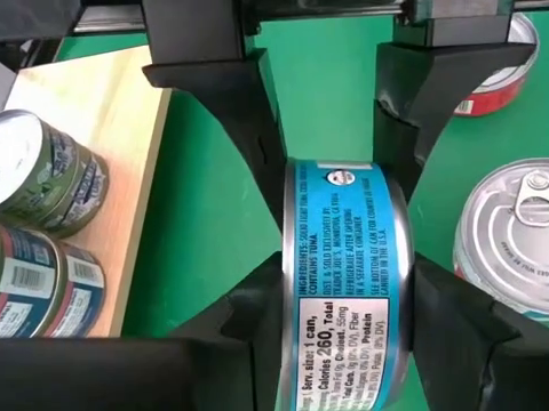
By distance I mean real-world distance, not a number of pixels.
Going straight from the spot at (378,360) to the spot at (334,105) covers 27.1 cm.
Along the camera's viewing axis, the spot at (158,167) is 37.3 cm out.
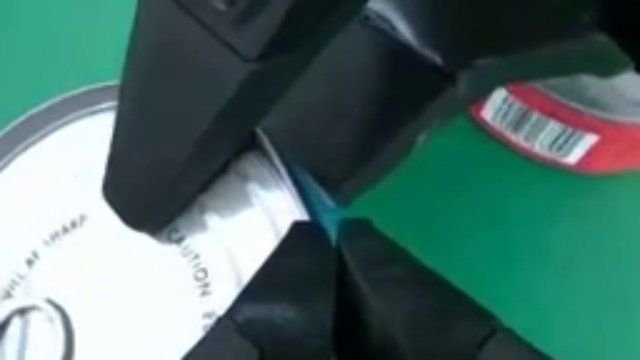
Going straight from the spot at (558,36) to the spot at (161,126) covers 7.2 cm.
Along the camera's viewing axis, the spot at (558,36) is 14.3 cm out.
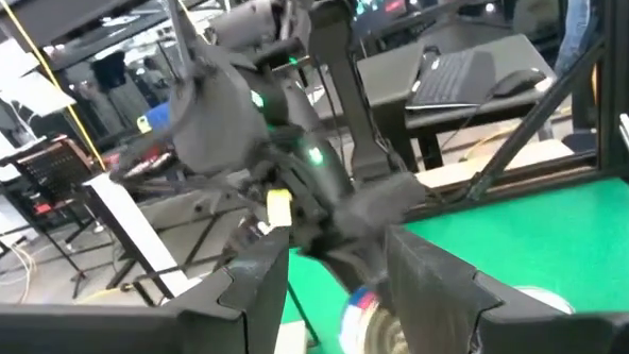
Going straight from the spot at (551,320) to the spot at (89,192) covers 206.3 cm.
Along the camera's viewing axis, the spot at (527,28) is 301.9 cm out.
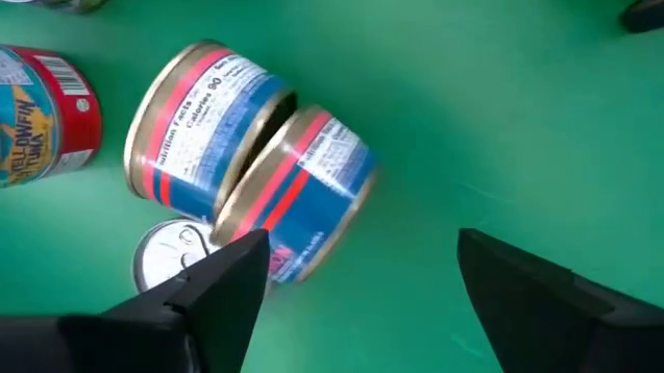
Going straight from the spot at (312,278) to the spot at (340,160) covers 11.8 cm.
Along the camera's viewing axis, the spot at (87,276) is 26.8 cm out.
